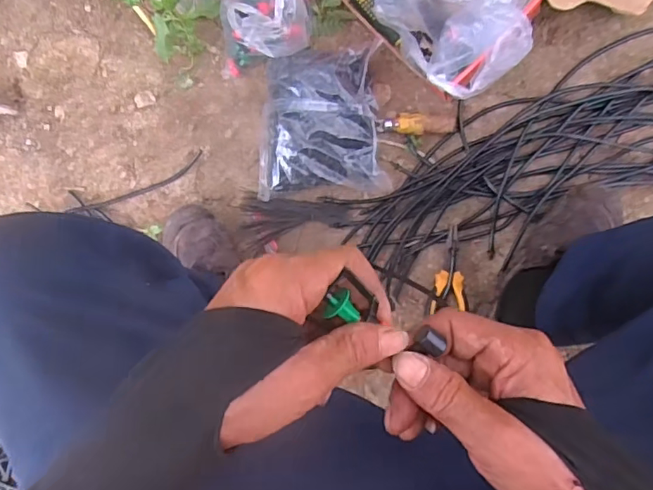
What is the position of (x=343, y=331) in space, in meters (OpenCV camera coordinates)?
(0.008, 0.040, 0.250)

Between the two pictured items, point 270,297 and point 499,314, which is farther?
point 499,314

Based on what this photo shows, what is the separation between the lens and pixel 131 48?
83.9 cm

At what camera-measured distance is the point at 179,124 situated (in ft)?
2.691

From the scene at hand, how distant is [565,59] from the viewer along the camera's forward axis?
0.753 meters

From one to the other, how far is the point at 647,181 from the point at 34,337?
0.752 meters

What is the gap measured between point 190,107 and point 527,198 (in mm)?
513

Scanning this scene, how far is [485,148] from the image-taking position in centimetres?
73.0

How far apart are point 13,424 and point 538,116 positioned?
69.6 cm

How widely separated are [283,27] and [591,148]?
44.4 cm

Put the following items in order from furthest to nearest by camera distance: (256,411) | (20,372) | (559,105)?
(559,105), (20,372), (256,411)

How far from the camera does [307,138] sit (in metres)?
0.743

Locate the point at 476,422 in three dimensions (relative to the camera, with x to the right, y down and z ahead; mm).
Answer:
(68, 81, 245)

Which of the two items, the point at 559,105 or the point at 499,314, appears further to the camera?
the point at 559,105

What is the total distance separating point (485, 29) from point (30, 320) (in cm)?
62.4

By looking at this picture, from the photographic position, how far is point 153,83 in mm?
822

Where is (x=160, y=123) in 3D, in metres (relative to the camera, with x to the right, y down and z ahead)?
(-0.254, -0.185, 0.819)

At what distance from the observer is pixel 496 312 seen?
2.224ft

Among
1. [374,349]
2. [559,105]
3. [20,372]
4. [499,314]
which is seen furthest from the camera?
[559,105]

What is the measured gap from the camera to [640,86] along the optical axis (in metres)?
0.731

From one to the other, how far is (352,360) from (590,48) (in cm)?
69.8

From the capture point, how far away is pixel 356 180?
0.768 metres

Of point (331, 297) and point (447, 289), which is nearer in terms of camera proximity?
point (331, 297)
